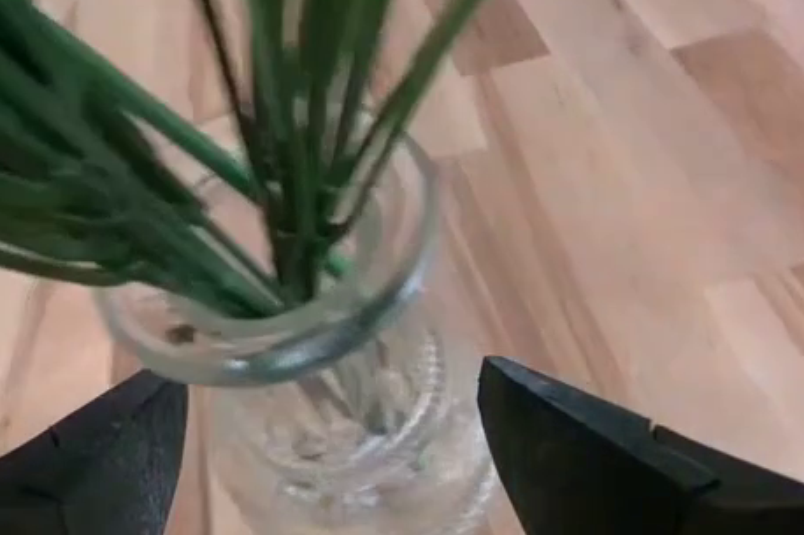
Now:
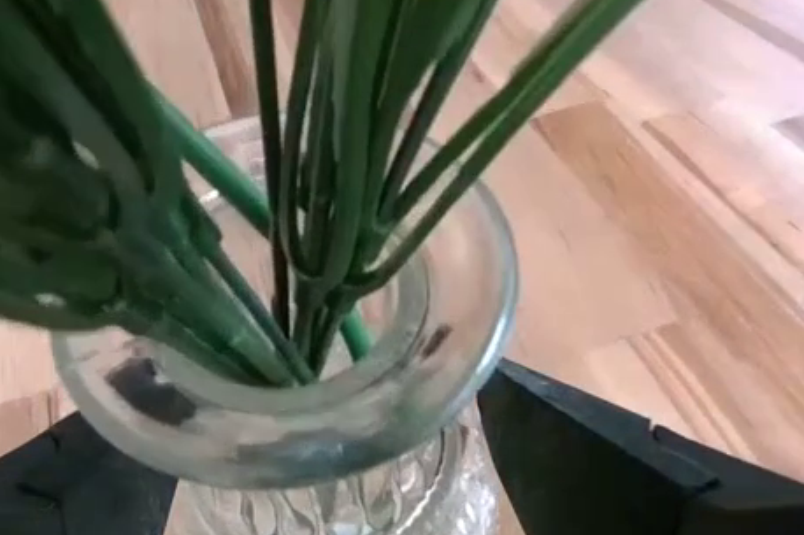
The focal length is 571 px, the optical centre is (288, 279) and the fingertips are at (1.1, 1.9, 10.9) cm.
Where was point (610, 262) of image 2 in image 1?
[745, 199]
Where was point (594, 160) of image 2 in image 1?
[742, 91]
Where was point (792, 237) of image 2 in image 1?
out of view
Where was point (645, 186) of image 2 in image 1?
[799, 117]
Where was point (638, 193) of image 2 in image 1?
[789, 125]
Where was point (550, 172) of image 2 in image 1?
[688, 106]
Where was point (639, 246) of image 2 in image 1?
[782, 181]
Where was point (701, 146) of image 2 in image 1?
out of view
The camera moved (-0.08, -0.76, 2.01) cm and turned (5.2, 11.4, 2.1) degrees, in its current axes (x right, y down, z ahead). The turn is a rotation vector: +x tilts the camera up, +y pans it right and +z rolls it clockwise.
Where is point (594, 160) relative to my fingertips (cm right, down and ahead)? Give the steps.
In image 1: (742, 91)
Lens distortion: small, but the point shifts too little to triangulate reliably
Depth by eye ≈ 24.7 cm
Right of the camera ≈ 13.4 cm
Down from the camera ≈ -5.2 cm
Offset = (right, down, depth) − fingertips = (13.4, -5.2, 24.7) − (1.1, 1.9, 10.9) = (12.3, -7.1, 13.8) cm
Would closing now pinch that exact spot? no
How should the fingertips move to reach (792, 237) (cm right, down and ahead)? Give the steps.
In image 1: out of view, so can't triangulate
Depth by eye ≈ 20.9 cm
Right of the camera ≈ 18.7 cm
Down from the camera ≈ -1.6 cm
Offset = (right, down, depth) − fingertips = (18.7, -1.6, 20.9) − (1.1, 1.9, 10.9) = (17.6, -3.5, 10.0) cm
Would closing now pinch that exact spot? no
